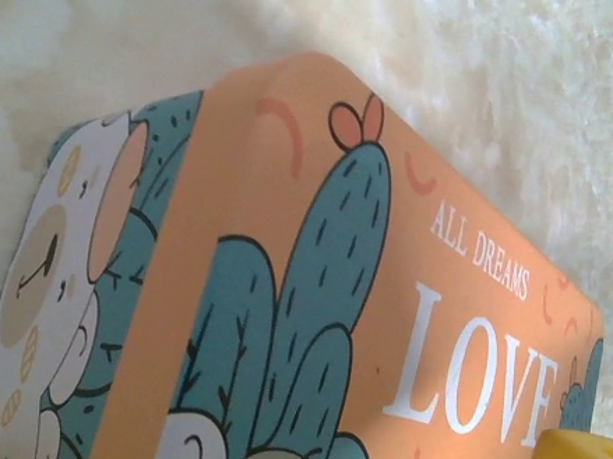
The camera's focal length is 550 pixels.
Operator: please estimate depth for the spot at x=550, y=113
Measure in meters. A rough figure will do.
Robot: 0.36 m
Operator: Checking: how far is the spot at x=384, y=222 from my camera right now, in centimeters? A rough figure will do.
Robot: 9 cm
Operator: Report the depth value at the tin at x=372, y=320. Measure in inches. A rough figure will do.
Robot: 4 in
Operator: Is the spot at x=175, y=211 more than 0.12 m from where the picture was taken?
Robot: No
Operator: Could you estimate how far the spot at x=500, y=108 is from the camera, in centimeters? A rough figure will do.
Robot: 30 cm
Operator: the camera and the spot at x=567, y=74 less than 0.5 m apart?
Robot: Yes
